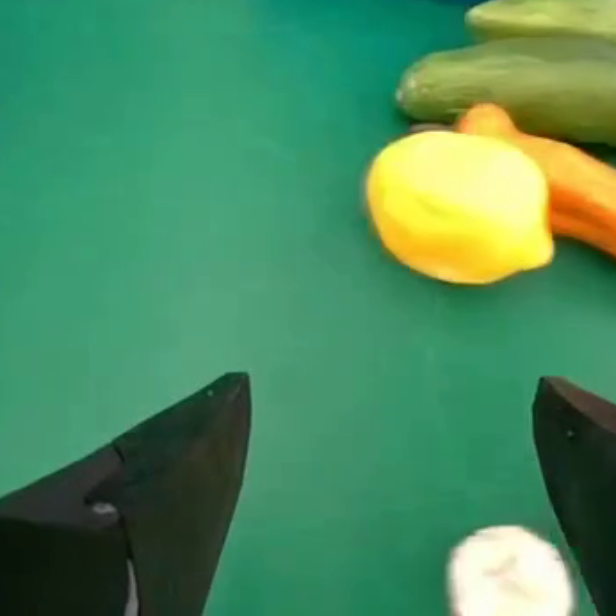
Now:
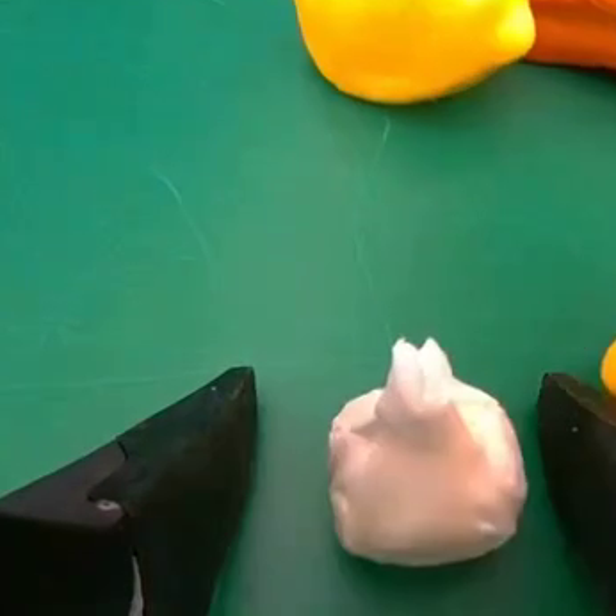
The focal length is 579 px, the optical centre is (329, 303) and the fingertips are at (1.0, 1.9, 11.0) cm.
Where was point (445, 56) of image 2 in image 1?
[491, 262]
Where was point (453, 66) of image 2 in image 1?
[495, 269]
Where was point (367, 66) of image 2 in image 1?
[431, 257]
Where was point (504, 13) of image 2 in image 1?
[533, 241]
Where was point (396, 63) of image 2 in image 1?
[453, 259]
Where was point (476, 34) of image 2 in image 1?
[514, 253]
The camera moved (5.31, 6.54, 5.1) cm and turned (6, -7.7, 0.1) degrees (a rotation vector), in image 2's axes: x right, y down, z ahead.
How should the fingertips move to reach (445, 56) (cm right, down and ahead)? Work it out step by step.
Same point in image 1: (491, 262)
Lens distortion: small
Corrected for the turn = (491, 262) rotated by (-6, 7.7, -0.1) degrees = (578, 322)
Disparity in y = 322 - 56 = 266 px
Pixels from centre = 322 - 303 = 19 px
Depth = (focal length × move down - pixels from centre × move ahead) / disparity = (579 × 6.54 - 19 × 5.1) / 266 = (3786.66 - 96.9) / 266 = 3689.76 / 266 = 13.9 cm
Right of the camera = (x - centre x) × depth / focal length = (445 - 329) × 13.9 / 579 = 2.8 cm
Down from the camera = (y - centre y) × depth / focal length = (56 - 303) × 13.9 / 579 = -5.9 cm
From the fingertips = (right, down, depth) - fingertips = (2.8, -5.9, 13.9) - (1.0, 1.9, 11.0) = (1.8, -7.8, 2.9) cm
Is that point where the fingertips would close? no
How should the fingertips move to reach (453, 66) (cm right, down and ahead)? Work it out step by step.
Same point in image 1: (495, 269)
Lens distortion: small
Corrected for the turn = (495, 269) rotated by (-6, 7.7, -0.1) degrees = (583, 329)
Disparity in y = 329 - 66 = 263 px
Pixels from centre = 329 - 303 = 26 px
Depth = (focal length × move down - pixels from centre × move ahead) / disparity = (579 × 6.54 - 26 × 5.1) / 263 = (3786.66 - 132.6) / 263 = 3654.06 / 263 = 13.9 cm
Right of the camera = (x - centre x) × depth / focal length = (453 - 329) × 13.9 / 579 = 3.0 cm
Down from the camera = (y - centre y) × depth / focal length = (66 - 303) × 13.9 / 579 = -5.7 cm
From the fingertips = (right, down, depth) - fingertips = (3.0, -5.7, 13.9) - (1.0, 1.9, 11.0) = (2.0, -7.6, 2.9) cm
Is that point where the fingertips would close? no
